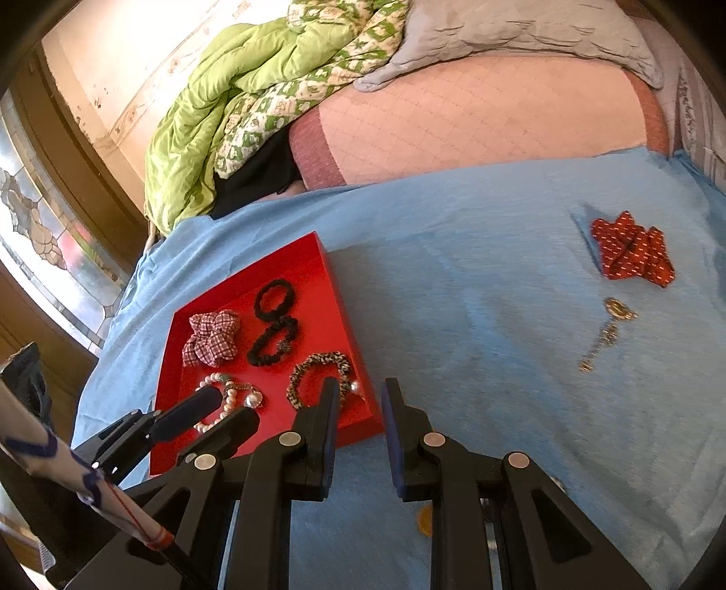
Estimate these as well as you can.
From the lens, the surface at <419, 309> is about 240 millimeters away.
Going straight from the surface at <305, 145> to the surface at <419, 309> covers 405 millimeters.
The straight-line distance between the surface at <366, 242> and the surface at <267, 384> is 197 millimeters.
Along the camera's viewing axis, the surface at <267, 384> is 247 millimeters out.
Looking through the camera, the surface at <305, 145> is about 450 millimeters away.
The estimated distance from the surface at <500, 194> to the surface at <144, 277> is 792 millimeters.
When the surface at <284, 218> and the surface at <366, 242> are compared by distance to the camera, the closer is the surface at <366, 242>.
